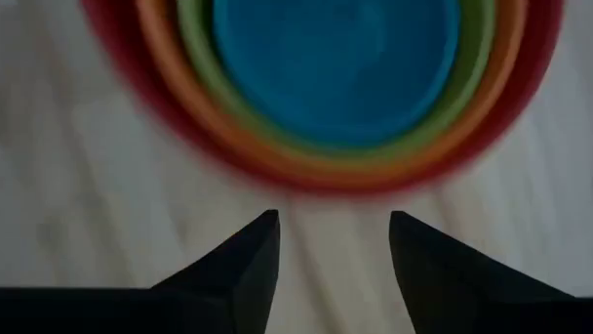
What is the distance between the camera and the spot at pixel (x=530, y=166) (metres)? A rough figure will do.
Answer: I'd say 0.30 metres.
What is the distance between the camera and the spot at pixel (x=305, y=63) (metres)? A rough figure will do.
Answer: I'd say 0.20 metres.
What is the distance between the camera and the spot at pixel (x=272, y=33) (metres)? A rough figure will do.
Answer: I'd say 0.20 metres.
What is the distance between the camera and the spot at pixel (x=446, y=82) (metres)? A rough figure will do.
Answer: I'd say 0.19 metres.
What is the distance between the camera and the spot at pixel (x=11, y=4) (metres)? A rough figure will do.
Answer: I'd say 0.23 metres.
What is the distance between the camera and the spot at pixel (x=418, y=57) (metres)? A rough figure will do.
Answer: I'd say 0.20 metres.
